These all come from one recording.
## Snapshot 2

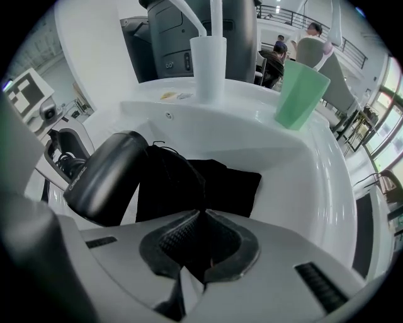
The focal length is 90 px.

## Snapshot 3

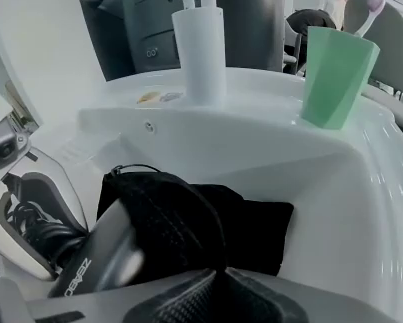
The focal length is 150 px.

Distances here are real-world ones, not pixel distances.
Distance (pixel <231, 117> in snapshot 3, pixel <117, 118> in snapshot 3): 235 mm.
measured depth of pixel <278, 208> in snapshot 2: 130 mm.
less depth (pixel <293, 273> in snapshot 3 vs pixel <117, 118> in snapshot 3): Pixel <293, 273> in snapshot 3.
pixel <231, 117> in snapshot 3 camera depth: 172 mm.
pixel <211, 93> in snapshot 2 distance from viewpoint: 144 mm.
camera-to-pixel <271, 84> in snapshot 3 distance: 195 mm.
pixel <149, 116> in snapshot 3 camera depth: 243 mm.
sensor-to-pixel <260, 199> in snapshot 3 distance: 205 mm.
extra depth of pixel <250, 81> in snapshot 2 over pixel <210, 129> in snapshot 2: 178 mm.
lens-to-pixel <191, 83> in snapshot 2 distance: 204 mm.
